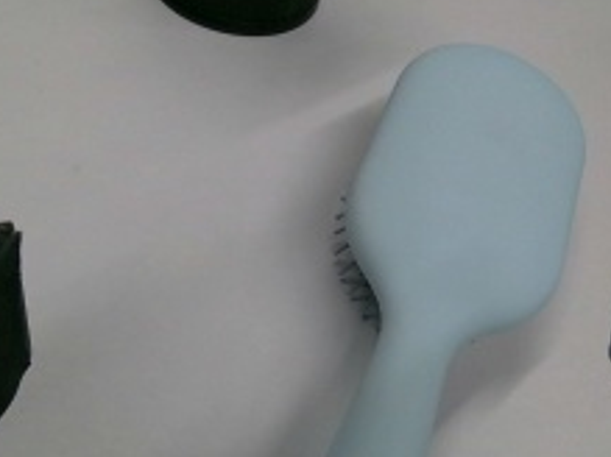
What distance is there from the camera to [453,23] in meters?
0.321

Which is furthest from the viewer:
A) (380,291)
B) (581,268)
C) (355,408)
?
(581,268)

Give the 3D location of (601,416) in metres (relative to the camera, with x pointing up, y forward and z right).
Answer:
(-0.063, 0.203, 0.098)

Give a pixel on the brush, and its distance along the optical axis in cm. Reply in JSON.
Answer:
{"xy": [444, 288], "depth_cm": 17.5}

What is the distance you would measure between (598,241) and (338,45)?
0.142 metres

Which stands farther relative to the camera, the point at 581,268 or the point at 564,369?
the point at 581,268

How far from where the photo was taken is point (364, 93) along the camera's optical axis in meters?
0.270

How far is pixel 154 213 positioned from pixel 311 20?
0.453ft

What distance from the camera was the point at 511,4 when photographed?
1.136 feet

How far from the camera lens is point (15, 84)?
22.4 centimetres

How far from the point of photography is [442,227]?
184 millimetres

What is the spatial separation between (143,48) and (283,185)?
8.8 cm

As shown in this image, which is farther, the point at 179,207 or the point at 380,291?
the point at 179,207

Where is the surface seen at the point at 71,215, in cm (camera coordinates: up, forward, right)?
(0.4, 19.8, -7.8)

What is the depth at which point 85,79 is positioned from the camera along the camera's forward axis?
0.770ft

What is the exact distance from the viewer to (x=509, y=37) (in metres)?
0.326

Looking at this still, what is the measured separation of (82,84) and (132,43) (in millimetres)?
33

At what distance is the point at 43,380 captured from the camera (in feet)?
0.539
